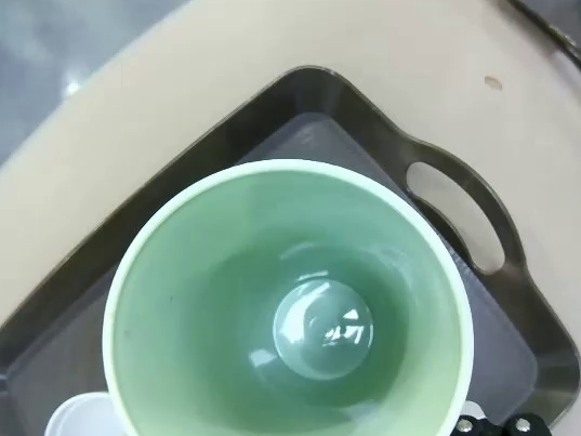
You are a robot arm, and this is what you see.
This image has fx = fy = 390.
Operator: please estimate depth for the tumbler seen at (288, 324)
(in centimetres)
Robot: 20.2cm
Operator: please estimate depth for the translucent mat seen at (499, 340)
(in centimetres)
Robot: 23.2cm
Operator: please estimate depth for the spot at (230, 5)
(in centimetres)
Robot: 30.7cm
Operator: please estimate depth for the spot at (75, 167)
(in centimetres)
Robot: 27.3cm
